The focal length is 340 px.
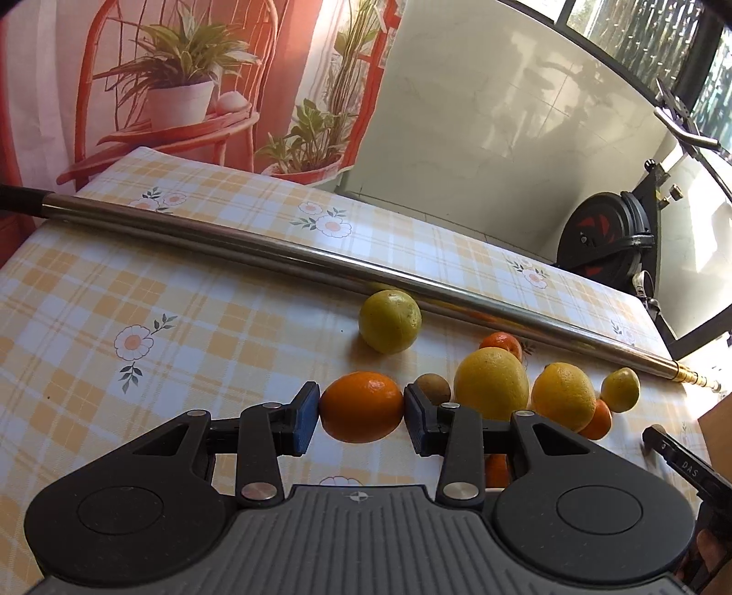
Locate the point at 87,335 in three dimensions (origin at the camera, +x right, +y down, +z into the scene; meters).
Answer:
(-0.201, 0.019, 0.194)

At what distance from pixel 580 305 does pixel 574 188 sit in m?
1.19

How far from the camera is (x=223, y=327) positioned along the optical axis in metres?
0.24

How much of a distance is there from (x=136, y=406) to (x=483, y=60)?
1362 millimetres

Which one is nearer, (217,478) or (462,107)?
(217,478)

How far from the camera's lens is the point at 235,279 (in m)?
0.27

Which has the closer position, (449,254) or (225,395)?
(225,395)

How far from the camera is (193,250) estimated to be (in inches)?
10.65

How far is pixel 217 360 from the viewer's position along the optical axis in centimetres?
21.9

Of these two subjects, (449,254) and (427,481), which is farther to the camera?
(449,254)

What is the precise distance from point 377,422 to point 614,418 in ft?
1.04

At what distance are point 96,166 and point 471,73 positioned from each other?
1197 mm

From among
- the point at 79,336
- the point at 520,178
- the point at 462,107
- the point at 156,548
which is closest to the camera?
the point at 156,548

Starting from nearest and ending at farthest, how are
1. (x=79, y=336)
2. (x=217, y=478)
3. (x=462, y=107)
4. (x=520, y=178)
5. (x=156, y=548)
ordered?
(x=156, y=548)
(x=217, y=478)
(x=79, y=336)
(x=462, y=107)
(x=520, y=178)

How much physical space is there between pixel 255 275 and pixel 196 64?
479 millimetres

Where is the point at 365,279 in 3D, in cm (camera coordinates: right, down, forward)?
(0.5, -2.5, 28.3)

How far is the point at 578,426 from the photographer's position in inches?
8.68

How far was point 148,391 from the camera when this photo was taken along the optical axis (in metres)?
0.19

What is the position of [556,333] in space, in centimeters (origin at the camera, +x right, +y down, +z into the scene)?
(20.0, 2.4, 30.6)

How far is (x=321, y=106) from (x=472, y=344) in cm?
80.2

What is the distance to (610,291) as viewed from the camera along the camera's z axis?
47.9cm

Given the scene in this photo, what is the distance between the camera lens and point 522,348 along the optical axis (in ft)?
1.02

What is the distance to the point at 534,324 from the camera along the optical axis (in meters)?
0.30
